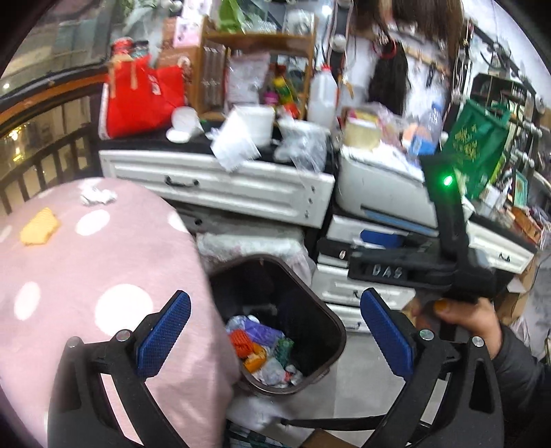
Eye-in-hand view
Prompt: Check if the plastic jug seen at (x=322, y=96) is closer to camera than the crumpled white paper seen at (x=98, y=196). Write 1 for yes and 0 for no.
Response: 0

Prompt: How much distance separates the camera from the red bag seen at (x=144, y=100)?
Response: ~17.1 inches.

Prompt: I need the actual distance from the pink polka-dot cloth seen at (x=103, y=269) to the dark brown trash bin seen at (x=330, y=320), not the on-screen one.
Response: ~15.5 inches.

